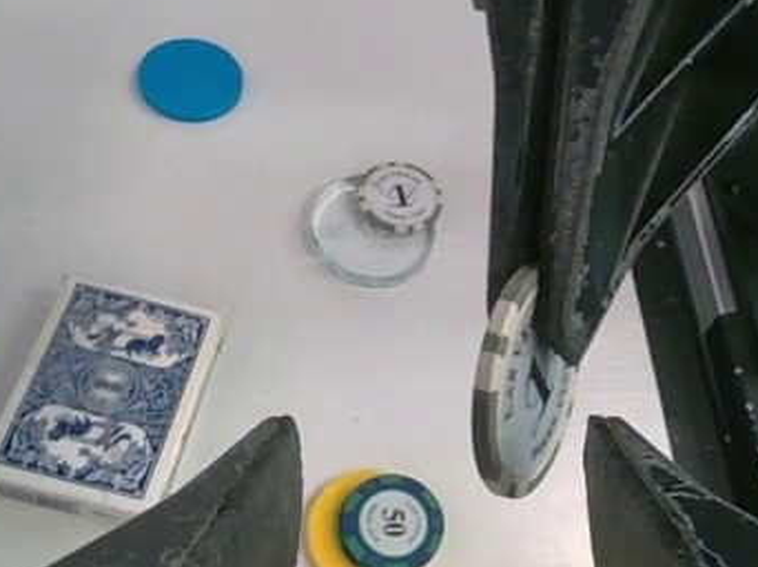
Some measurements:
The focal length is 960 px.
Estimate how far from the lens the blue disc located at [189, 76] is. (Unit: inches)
18.4 inches.

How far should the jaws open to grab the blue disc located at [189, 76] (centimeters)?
5.1 centimeters.

